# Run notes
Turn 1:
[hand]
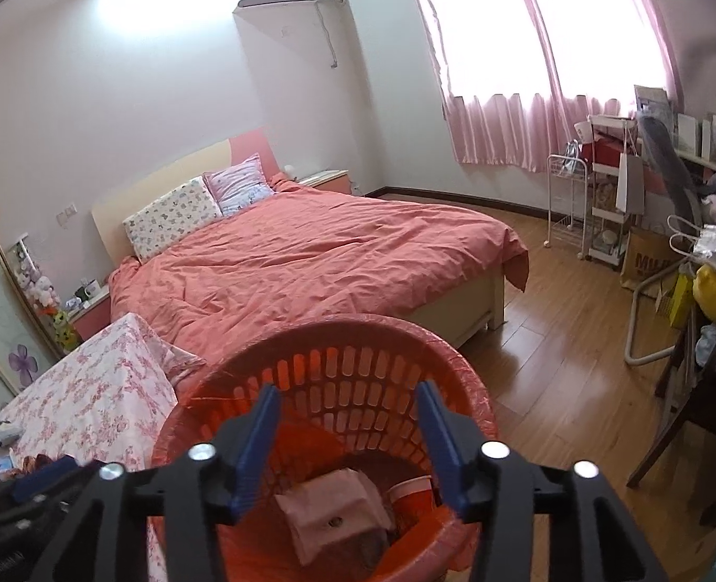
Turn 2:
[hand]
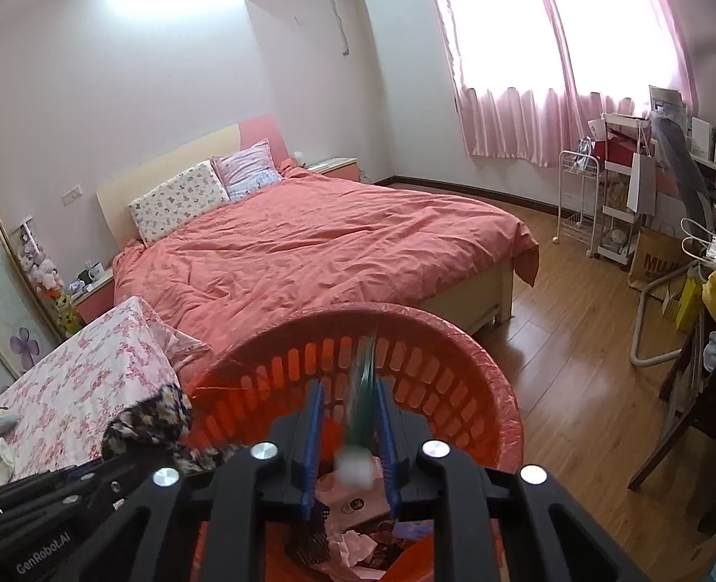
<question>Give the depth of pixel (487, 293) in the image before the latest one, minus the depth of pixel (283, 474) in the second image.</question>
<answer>107.1cm.</answer>
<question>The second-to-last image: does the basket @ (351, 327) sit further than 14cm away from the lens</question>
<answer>Yes.</answer>
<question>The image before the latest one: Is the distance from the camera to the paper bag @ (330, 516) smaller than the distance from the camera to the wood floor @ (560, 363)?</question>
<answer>Yes.</answer>
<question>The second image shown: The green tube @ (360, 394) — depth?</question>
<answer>11.3cm.</answer>
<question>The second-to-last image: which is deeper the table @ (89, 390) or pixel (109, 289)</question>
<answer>Pixel (109, 289).</answer>
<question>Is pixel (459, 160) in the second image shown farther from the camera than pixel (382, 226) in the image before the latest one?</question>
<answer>Yes.</answer>
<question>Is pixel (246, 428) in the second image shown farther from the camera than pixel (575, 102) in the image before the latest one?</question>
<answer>No.</answer>
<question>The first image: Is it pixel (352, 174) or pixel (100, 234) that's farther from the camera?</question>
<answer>Pixel (352, 174).</answer>
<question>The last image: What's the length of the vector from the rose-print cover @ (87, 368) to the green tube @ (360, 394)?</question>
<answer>42.2cm.</answer>
